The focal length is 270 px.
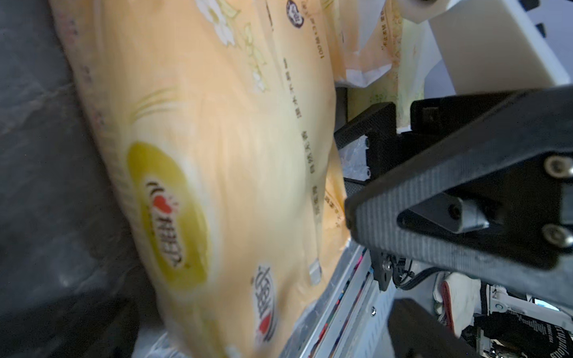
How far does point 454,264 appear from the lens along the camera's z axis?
3.81 inches

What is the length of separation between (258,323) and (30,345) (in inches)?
2.62

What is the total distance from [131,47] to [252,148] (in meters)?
0.039

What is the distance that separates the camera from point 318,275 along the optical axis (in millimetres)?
121

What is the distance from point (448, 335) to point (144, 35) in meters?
0.108

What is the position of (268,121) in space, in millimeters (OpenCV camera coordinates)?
(-6, -17, 85)

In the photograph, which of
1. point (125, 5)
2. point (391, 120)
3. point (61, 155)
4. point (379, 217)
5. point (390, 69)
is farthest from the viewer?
point (390, 69)

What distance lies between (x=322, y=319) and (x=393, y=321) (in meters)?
0.138

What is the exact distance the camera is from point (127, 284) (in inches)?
3.76

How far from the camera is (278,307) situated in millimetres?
100

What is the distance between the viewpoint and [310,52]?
11.1cm

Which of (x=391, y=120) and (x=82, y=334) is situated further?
(x=391, y=120)

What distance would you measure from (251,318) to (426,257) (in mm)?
61

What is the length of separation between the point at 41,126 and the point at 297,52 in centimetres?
8.9

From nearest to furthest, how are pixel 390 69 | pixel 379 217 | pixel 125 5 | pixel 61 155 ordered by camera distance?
pixel 125 5
pixel 61 155
pixel 379 217
pixel 390 69

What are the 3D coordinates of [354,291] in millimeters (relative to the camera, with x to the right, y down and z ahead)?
(65, 103, 282)

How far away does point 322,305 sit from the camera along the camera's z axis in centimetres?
22.4

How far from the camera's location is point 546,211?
9.0 centimetres

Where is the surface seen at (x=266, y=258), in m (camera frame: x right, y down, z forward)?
(-0.007, 0.024, 0.090)

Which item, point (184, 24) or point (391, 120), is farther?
point (391, 120)

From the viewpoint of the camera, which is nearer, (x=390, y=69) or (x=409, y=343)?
(x=409, y=343)

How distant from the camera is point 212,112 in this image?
0.216 ft

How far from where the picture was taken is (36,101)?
2.73 inches
